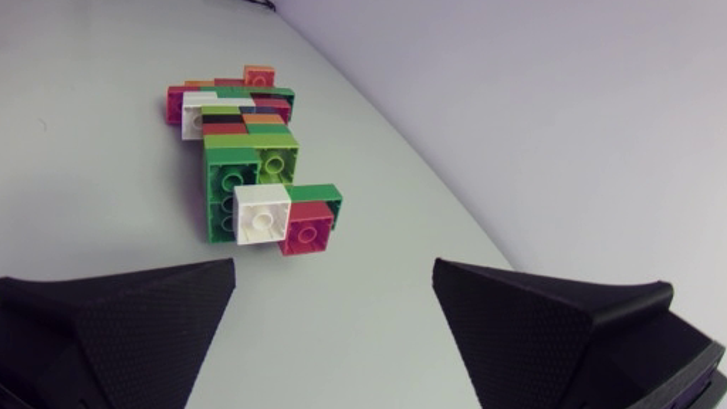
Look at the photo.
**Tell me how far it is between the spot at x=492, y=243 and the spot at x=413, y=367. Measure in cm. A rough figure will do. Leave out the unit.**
33

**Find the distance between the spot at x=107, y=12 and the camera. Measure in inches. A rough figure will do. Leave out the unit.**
12

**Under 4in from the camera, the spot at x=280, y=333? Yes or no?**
no

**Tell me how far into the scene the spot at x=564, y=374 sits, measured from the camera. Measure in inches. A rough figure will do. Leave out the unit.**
2

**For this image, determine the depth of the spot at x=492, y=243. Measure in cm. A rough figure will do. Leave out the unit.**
52

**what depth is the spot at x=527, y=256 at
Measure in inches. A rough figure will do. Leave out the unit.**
20

